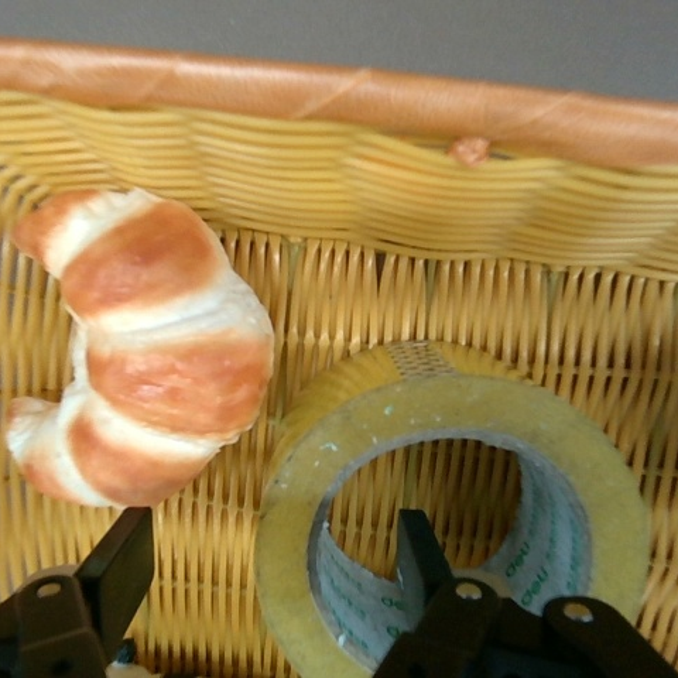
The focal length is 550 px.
Gripper shoves the tape near (578, 537) sideways, camera view: which way does it go, left or right? Answer: right
If you swept your gaze across the photo from one side edge to the other, which edge, left or right, should you start from to reach the tape near (578, 537) as late as possible? Answer: left
